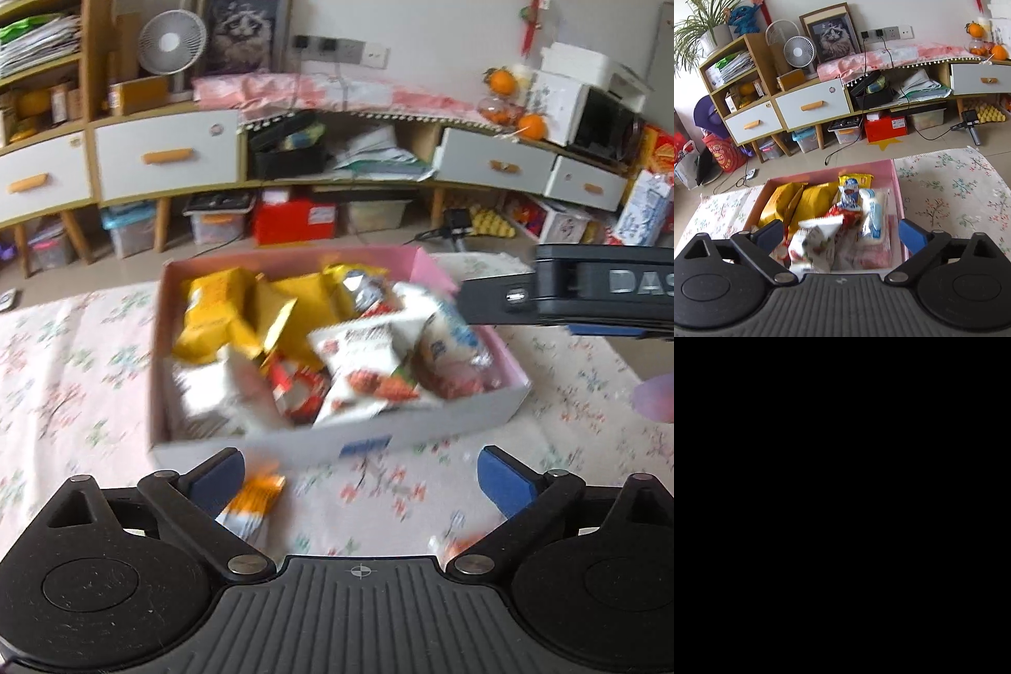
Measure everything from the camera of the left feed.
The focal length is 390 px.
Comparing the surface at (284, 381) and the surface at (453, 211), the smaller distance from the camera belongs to the surface at (284, 381).
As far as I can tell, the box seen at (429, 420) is two hundred thirty-four millimetres from the camera.
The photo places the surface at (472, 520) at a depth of two hundred fifteen millimetres.
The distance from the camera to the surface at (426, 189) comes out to one thousand two hundred seventy-seven millimetres.
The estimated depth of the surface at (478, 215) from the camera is one thousand three hundred fifty-five millimetres.
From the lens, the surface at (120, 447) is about two hundred thirty-three millimetres away.
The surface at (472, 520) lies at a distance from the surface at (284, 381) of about one hundred forty-eight millimetres.
